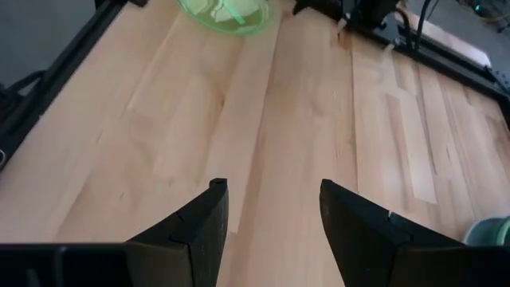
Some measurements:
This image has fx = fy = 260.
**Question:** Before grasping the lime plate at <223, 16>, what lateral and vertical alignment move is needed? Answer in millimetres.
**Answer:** Move 54mm to the left and 99mm up.

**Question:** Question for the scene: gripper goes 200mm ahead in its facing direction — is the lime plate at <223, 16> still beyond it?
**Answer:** yes

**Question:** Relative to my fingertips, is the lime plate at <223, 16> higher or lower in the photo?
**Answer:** In the photo, the lime plate at <223, 16> appears higher than the fingertips.

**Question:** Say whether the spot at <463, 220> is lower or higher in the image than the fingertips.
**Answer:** In the image, the spot at <463, 220> appears lower than the fingertips.

